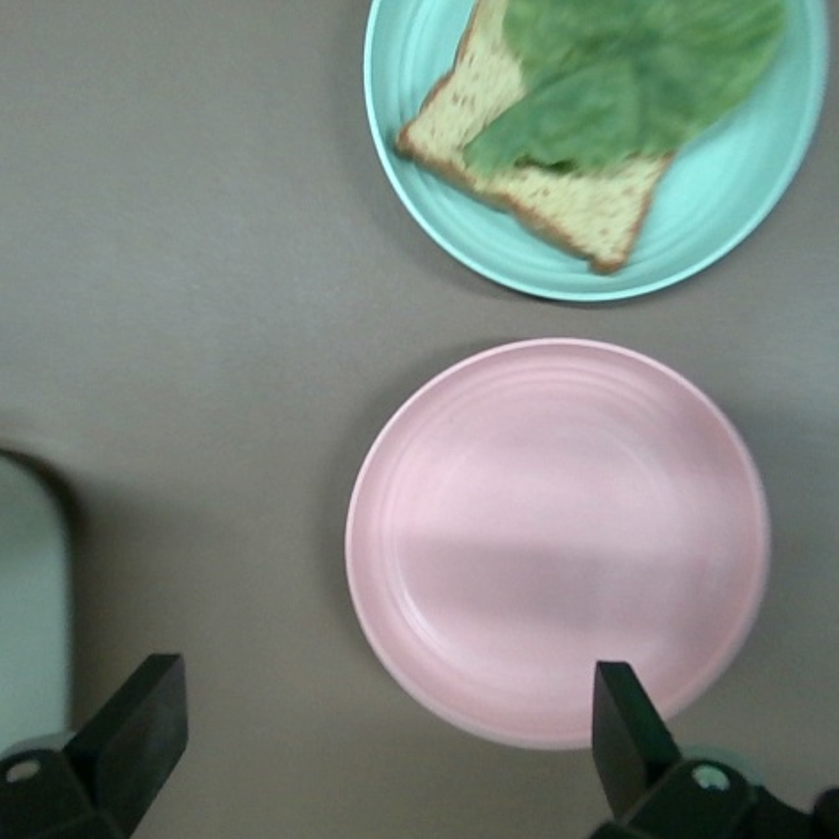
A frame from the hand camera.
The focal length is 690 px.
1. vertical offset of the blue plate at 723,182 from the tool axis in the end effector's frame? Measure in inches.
Up by 6.5 inches
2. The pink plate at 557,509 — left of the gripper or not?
No
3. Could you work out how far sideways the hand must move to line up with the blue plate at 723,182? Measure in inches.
Right by 5.6 inches
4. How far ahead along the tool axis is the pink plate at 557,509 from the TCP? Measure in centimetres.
18.4 centimetres
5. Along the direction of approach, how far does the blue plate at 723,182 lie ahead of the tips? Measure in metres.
0.166 metres
